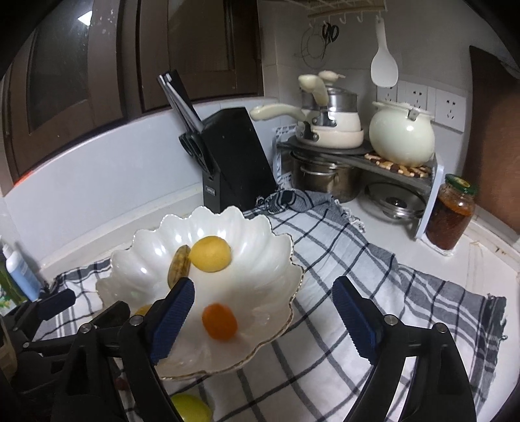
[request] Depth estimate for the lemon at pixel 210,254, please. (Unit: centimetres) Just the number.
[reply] 29.3
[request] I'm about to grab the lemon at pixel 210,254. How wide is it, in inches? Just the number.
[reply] 2.5
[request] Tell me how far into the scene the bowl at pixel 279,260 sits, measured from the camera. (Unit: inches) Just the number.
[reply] 10.7
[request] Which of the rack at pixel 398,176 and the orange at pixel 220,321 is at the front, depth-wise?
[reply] orange
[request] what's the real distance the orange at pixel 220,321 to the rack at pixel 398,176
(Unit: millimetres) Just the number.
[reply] 374
